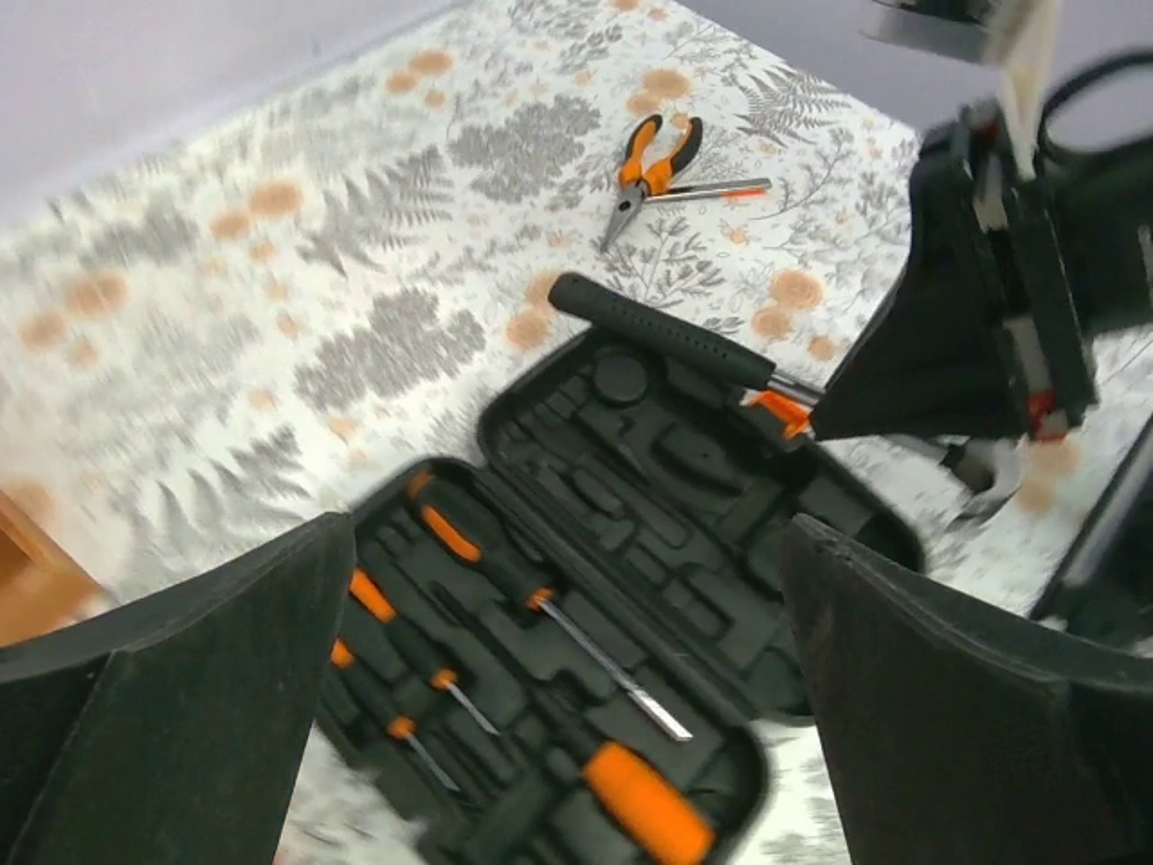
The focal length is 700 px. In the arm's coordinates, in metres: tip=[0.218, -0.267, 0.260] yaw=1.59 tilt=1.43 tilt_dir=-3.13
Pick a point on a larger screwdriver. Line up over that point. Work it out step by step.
Larger screwdriver: at (465, 527)
Where the gripper would land: (527, 723)
Gap right in the picture ≈ -0.038 m
Gap up in the picture ≈ 0.097 m
Picture right, in the arm's axes = (cos(yaw), sin(yaw)) = (cos(1.59), sin(1.59)) = (-0.019, 1.000)
Picture up, in the arm's axes = (-sin(yaw), cos(yaw)) = (-1.000, -0.019)
Move = gap right · picture right + gap up · picture up = -0.038 · (-0.019, 1.000) + 0.097 · (-1.000, -0.019) = (-0.096, -0.040) m
Target = tip + move = (0.218, -0.267) + (-0.096, -0.040) = (0.122, -0.307) m
Length of the move = √((-0.096)² + (-0.040)²) = 0.104 m
Lined up before moving (within 0.02 m)? 0.104 ≥ 0.02, so no
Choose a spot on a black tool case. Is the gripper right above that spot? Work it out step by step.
Black tool case: at (645, 491)
Where the gripper would land: (527, 723)
Gap right in the picture ≈ 0.066 m
Gap up in the picture ≈ 0.133 m
Picture right, in the arm's axes = (cos(yaw), sin(yaw)) = (cos(1.59), sin(1.59)) = (-0.019, 1.000)
Picture up, in the arm's axes = (-sin(yaw), cos(yaw)) = (-1.000, -0.019)
Move = gap right · picture right + gap up · picture up = 0.066 · (-0.019, 1.000) + 0.133 · (-1.000, -0.019) = (-0.134, 0.063) m
Target = tip + move = (0.218, -0.267) + (-0.134, 0.063) = (0.084, -0.204) m
Length of the move = √((-0.134)² + 0.063²) = 0.148 m
Lined up (within 0.02 m)? 0.148 ≥ 0.02, so no
